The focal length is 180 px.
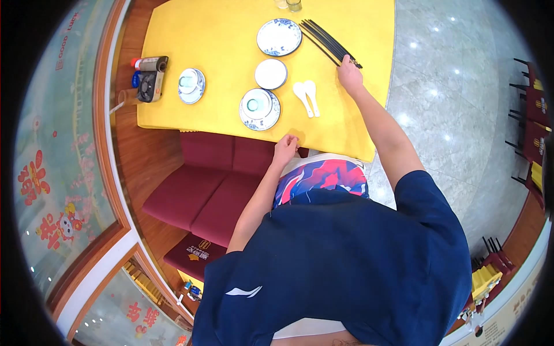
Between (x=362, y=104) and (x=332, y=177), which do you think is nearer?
(x=362, y=104)

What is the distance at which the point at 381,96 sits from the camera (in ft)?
1.775

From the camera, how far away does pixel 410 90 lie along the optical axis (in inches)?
40.81

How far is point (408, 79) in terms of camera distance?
998mm

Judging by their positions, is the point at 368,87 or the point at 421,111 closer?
the point at 368,87

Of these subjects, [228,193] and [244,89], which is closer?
[244,89]

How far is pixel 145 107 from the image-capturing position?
69.1cm

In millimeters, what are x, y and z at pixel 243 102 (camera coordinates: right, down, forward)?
(-152, -265, 579)

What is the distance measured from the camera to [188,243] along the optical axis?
119.3 centimetres

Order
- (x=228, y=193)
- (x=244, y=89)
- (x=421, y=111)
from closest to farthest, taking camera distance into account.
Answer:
(x=244, y=89), (x=228, y=193), (x=421, y=111)

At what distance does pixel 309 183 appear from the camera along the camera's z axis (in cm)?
47.4

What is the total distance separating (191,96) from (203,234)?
61.3 centimetres

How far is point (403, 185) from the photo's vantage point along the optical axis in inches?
9.79

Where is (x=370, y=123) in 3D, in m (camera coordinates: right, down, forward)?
(0.201, -0.128, 0.379)

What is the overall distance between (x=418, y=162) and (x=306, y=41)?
1.800ft

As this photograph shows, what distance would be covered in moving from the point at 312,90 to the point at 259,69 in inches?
7.88

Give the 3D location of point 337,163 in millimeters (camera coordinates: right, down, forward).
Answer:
(155, -42, 522)

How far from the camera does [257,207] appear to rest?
45.1cm

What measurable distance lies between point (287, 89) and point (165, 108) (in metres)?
0.637

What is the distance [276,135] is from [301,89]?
201 mm

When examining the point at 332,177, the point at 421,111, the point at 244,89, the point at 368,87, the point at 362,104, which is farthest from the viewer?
the point at 421,111

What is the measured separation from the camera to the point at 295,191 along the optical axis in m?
0.472

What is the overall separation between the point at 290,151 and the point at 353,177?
21.6 cm
